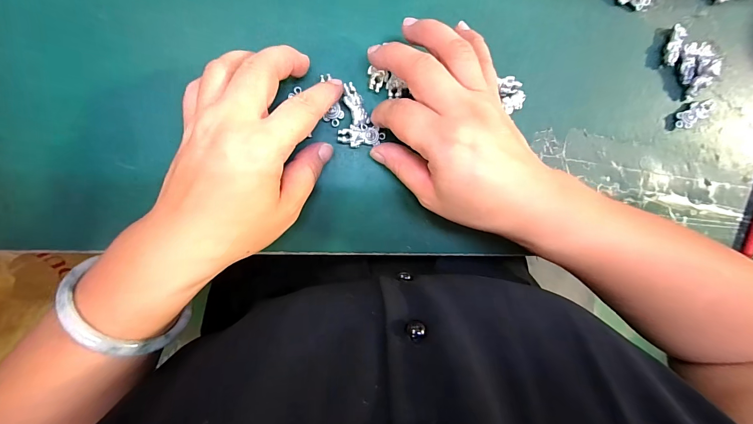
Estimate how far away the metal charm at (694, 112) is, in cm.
27.3
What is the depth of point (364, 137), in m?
0.23
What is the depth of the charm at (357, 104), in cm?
23.2
